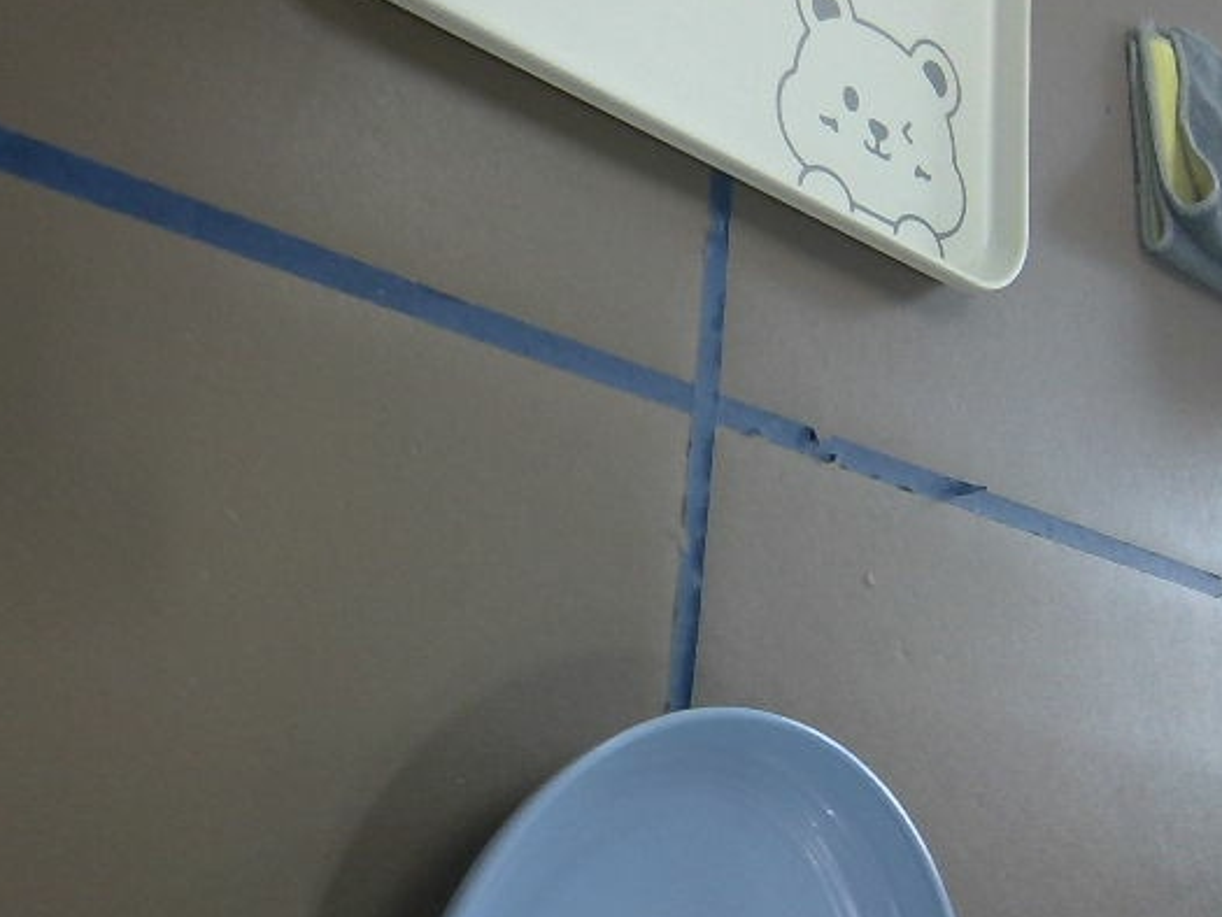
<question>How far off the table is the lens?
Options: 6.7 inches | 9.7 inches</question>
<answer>9.7 inches</answer>
